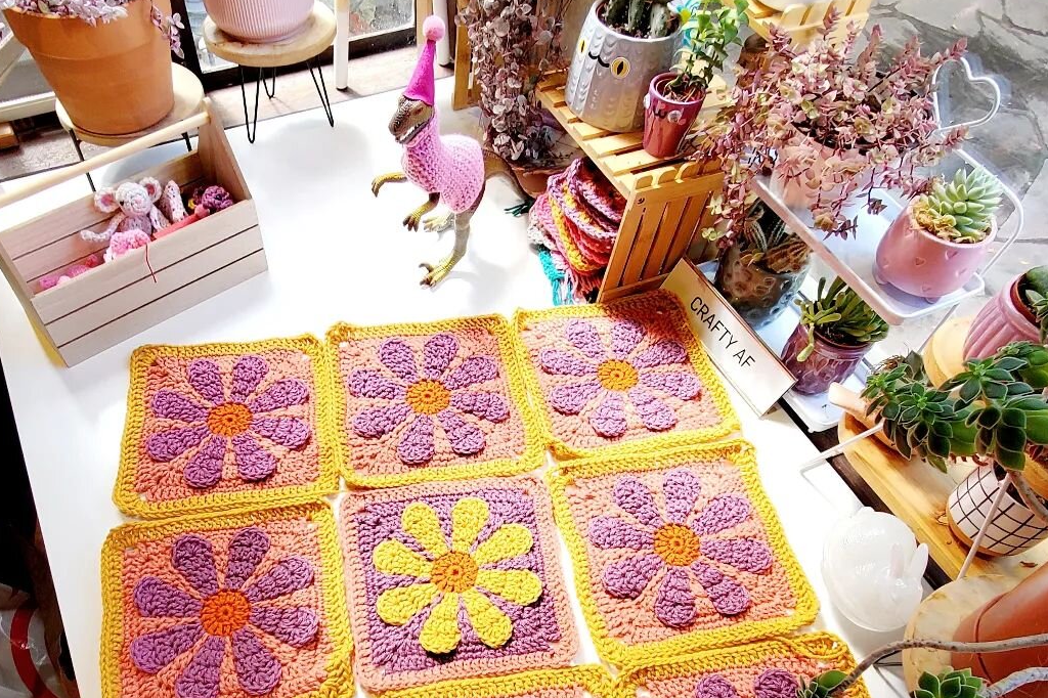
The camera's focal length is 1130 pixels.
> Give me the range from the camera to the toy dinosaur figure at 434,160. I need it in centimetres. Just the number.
93.7
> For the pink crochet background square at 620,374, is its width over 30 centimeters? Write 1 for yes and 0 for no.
0
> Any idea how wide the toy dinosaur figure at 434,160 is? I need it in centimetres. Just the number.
9.3
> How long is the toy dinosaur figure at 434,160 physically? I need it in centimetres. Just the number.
21.6
